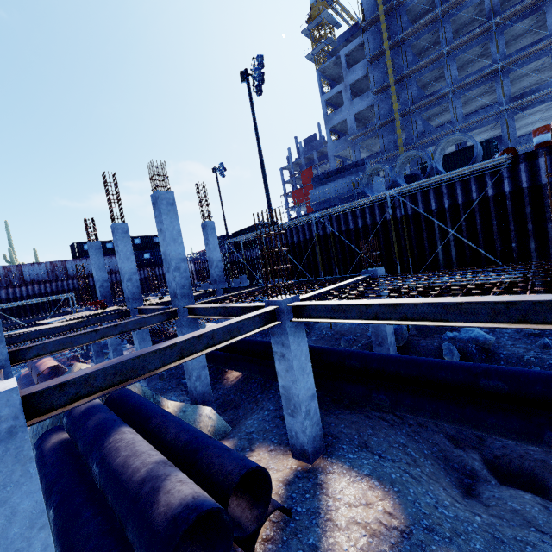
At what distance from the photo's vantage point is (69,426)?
6.98 metres

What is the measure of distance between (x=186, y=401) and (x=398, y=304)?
11.9 m

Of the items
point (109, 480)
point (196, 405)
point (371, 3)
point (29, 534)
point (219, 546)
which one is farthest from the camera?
point (371, 3)

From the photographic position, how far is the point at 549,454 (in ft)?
22.0

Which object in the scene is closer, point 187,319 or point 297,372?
point 297,372

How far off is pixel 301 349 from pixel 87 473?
5.16 meters

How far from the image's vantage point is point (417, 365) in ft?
22.3

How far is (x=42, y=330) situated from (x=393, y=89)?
128 feet

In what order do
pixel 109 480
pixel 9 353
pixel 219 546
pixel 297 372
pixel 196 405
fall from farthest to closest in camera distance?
pixel 196 405 → pixel 9 353 → pixel 297 372 → pixel 109 480 → pixel 219 546

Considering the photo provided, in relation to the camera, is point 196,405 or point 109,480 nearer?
point 109,480

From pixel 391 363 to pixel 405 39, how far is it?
40318 millimetres

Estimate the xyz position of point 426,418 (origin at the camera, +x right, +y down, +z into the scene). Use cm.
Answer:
(353, 335, 647)

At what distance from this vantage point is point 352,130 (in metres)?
38.3

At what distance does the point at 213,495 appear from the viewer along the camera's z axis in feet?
14.2

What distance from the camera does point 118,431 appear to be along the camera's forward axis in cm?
574

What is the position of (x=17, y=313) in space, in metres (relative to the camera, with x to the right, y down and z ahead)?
(-26.59, 3.86, 28.41)

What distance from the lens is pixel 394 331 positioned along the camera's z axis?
35.9 ft

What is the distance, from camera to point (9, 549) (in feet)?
9.57

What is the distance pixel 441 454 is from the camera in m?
7.28

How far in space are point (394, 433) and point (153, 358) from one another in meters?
6.82

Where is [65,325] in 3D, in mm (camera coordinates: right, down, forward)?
(-8834, 2086, 11609)

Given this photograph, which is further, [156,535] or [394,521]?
[394,521]

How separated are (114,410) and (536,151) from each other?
53.3 feet
